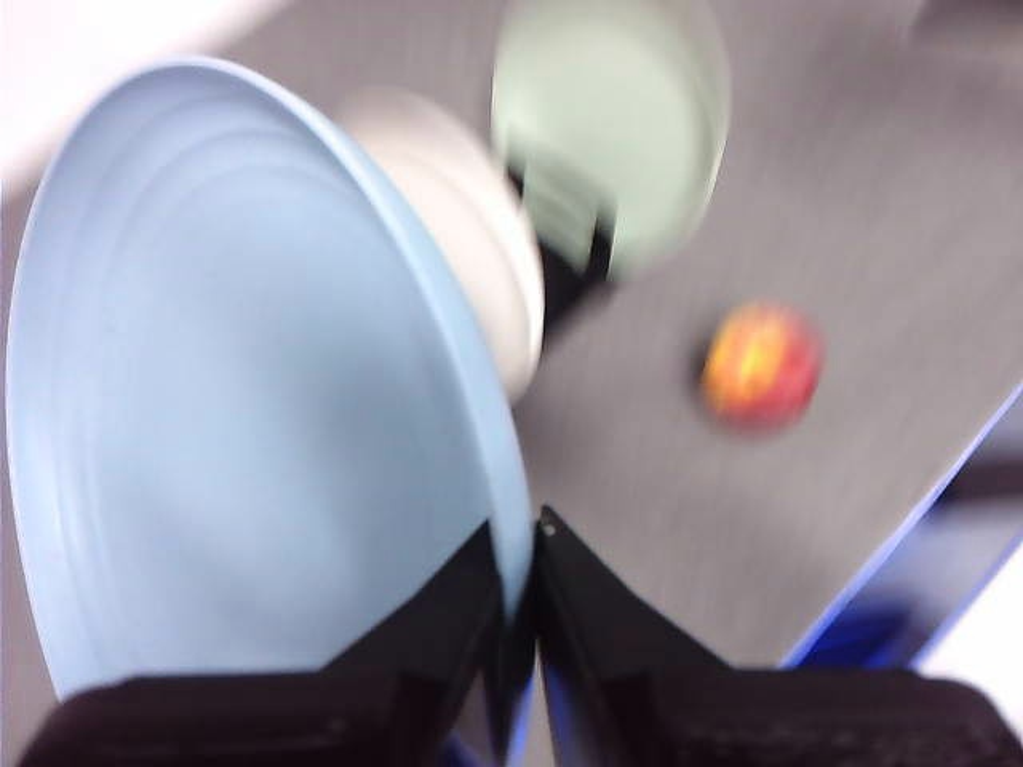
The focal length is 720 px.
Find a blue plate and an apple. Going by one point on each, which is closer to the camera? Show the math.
Blue plate: pixel (240, 400), depth ≈ 18.9 cm
Apple: pixel (764, 363), depth ≈ 45.9 cm
Comparison: 18.9 < 45.9
Closer to the camera: blue plate
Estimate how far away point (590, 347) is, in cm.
54.6
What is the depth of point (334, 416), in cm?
16.8
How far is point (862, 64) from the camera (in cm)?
62.3
